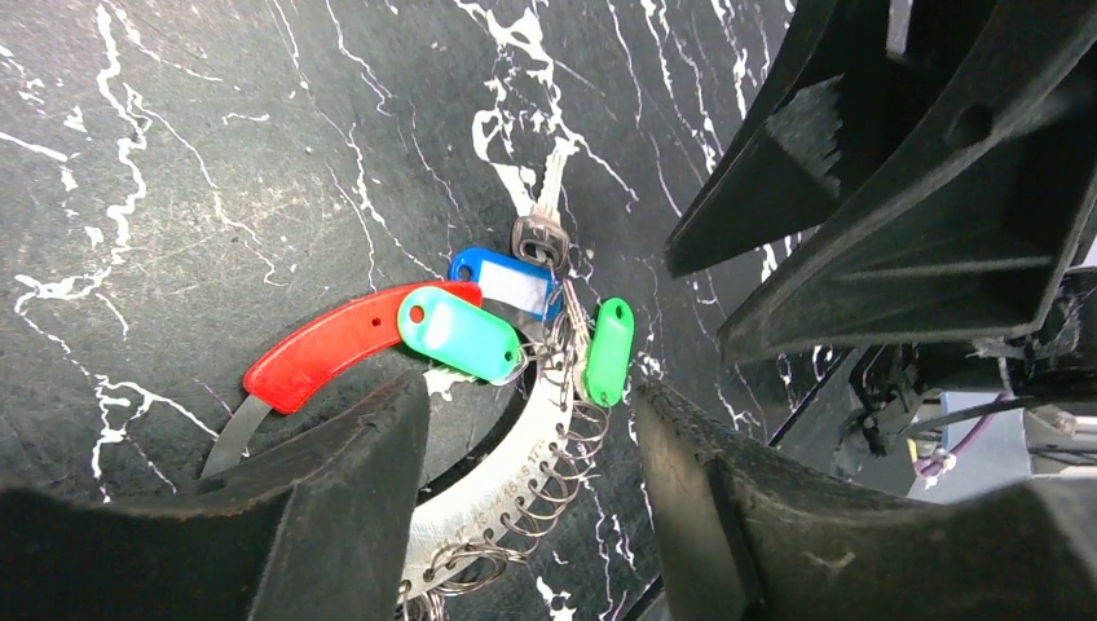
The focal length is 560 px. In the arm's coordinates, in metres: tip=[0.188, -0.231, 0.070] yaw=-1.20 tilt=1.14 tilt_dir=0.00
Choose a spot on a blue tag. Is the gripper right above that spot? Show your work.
Blue tag: at (515, 283)
Where the gripper would land: (429, 384)
Error right in the picture ≈ 0.032 m
Error up in the picture ≈ 0.039 m
Picture right, in the arm's axes = (cos(yaw), sin(yaw)) = (cos(-1.20), sin(-1.20)) = (0.362, -0.932)
Picture up, in the arm's axes = (-sin(yaw), cos(yaw)) = (0.932, 0.362)
Move = error right · picture right + error up · picture up = 0.032 · (0.362, -0.932) + 0.039 · (0.932, 0.362) = (0.048, -0.016) m
New position = tip + move = (0.188, -0.231) + (0.048, -0.016) = (0.236, -0.247) m
Distance to move = √(0.048² + (-0.016)²) = 0.051 m
Lined up (within 0.02 m)? 0.051 ≥ 0.02, so no
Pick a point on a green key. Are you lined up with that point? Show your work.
Green key: at (450, 330)
Where the gripper would land: (429, 384)
Error right in the picture ≈ 0.001 m
Error up in the picture ≈ 0.018 m
Picture right, in the arm's axes = (cos(yaw), sin(yaw)) = (cos(-1.20), sin(-1.20)) = (0.362, -0.932)
Picture up, in the arm's axes = (-sin(yaw), cos(yaw)) = (0.932, 0.362)
Move = error right · picture right + error up · picture up = 0.001 · (0.362, -0.932) + 0.018 · (0.932, 0.362) = (0.017, 0.006) m
New position = tip + move = (0.188, -0.231) + (0.017, 0.006) = (0.205, -0.225) m
Distance to move = √(0.017² + 0.006²) = 0.018 m
Lined up (within 0.02 m)? 0.018 < 0.02, so yes
